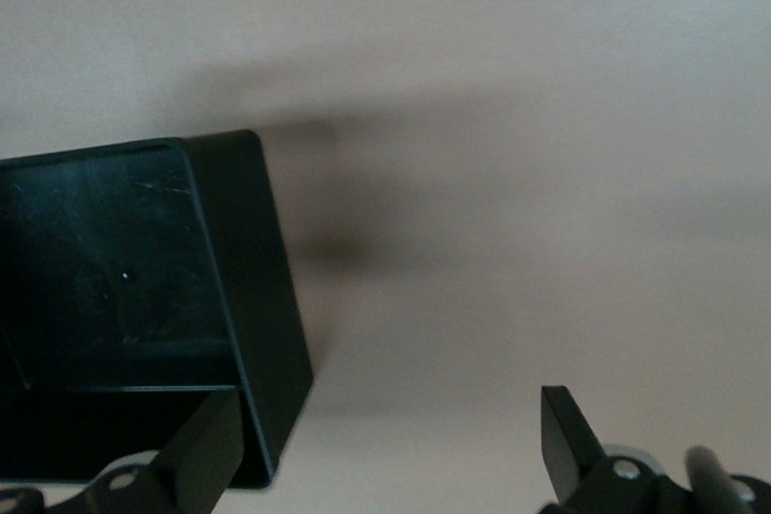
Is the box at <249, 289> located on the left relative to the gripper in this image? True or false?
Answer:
True.
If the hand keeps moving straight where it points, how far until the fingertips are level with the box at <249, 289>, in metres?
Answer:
Around 0.16m.
